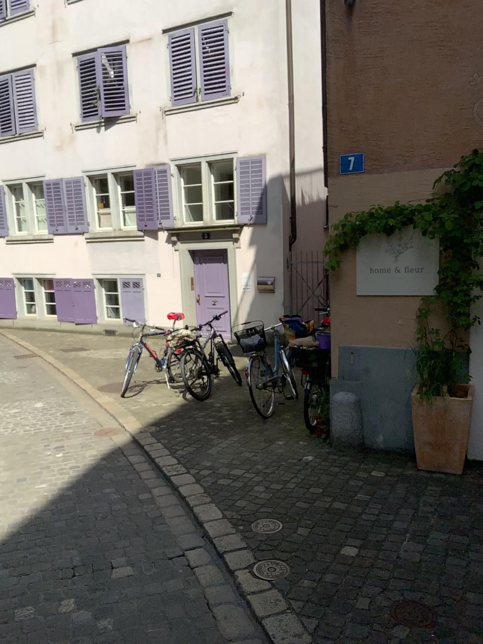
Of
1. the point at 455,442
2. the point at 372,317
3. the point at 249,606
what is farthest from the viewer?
the point at 372,317

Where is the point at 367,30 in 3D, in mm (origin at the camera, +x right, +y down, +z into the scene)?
(995, -2312, 4293)

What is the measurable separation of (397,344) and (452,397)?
0.64 m

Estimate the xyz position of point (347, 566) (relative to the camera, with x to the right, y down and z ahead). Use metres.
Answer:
(0.54, 1.27, 2.77)

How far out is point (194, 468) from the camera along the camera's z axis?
4.34m

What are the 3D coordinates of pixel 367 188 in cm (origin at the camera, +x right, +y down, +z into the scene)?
(103, -109, 445)

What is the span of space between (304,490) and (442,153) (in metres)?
2.76

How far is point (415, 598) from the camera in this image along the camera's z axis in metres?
2.47

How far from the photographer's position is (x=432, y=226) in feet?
13.4

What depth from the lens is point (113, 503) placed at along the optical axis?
3.78 m

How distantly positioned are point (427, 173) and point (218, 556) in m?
3.19

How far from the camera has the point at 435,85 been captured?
4137 millimetres

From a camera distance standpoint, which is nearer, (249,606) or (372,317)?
(249,606)

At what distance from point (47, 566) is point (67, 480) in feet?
4.25

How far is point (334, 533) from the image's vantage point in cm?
313

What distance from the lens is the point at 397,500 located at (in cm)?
360

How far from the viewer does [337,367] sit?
4.83m

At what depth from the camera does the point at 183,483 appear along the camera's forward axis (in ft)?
13.3

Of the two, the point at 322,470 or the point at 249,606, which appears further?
the point at 322,470

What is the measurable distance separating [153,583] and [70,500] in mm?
1326

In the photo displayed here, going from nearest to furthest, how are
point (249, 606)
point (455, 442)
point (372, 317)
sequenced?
point (249, 606) < point (455, 442) < point (372, 317)

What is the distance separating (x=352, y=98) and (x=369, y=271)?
143cm
